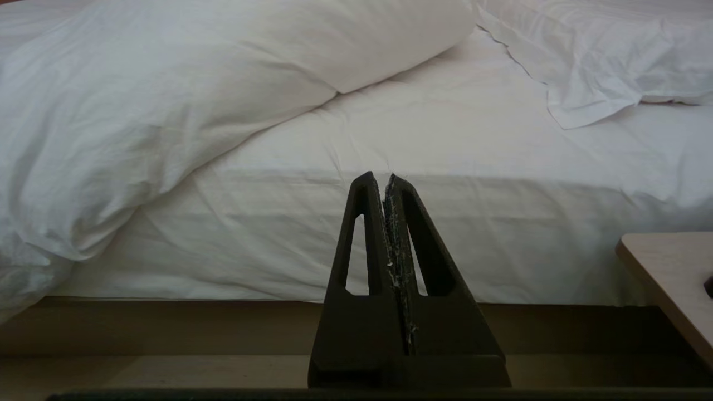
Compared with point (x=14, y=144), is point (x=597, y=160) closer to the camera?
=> no
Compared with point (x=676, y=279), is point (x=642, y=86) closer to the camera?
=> no
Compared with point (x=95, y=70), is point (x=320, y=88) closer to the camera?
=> no
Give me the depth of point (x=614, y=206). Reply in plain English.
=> The z-distance from the camera to point (x=614, y=206) is 0.464 metres.
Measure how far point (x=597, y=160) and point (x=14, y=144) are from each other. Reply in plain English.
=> The distance separating point (x=597, y=160) and point (x=14, y=144) is roughly 0.698 metres.
